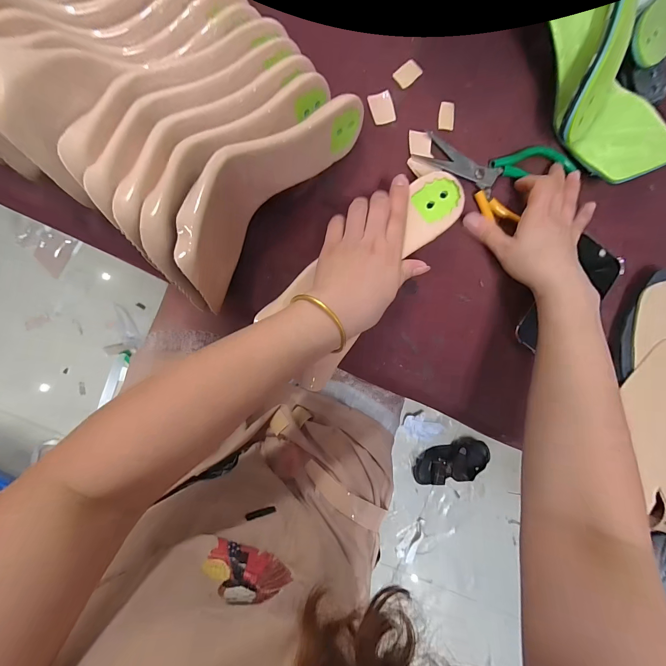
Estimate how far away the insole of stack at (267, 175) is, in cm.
28.5
